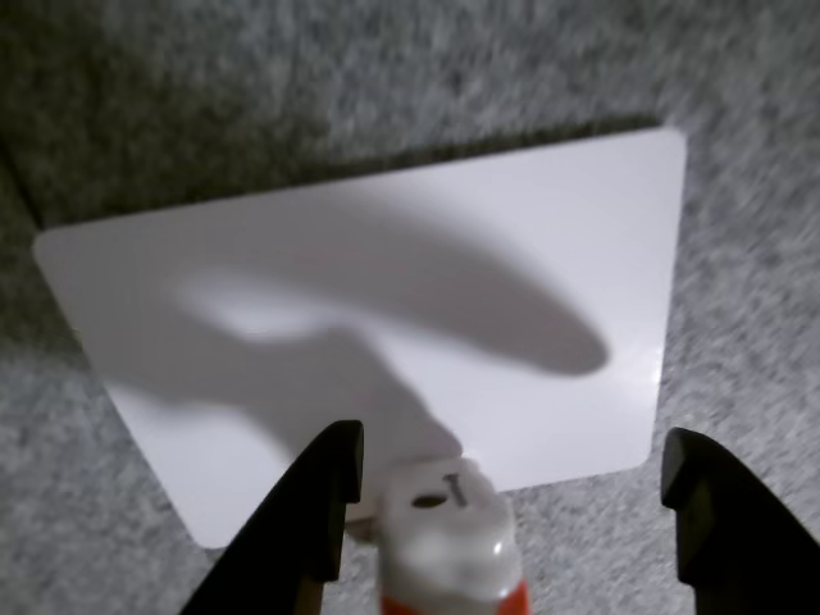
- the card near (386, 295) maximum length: 18.5cm
